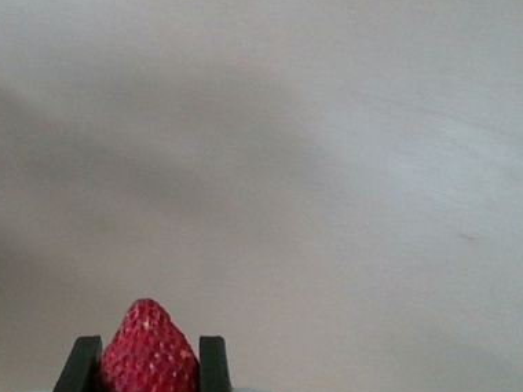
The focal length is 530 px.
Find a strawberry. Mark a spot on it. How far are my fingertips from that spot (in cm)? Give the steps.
Where the fingertips would meet: at (150, 363), depth ≈ 16.4 cm
Strawberry: at (149, 367), depth ≈ 13.3 cm
Forward = object depth - fingertip depth = 13.3 - 16.4 = -3.1 cm
Right of the fingertips ≈ 0.2 cm
Down from the fingertips ≈ -1.0 cm
Straight-line distance = √(forward² + right² + down²) = √((-3.1)² + 0.2² + (-1.0)²) = 3.3 cm
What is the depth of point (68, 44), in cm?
37.8
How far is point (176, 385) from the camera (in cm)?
13.2
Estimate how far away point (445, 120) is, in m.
0.334
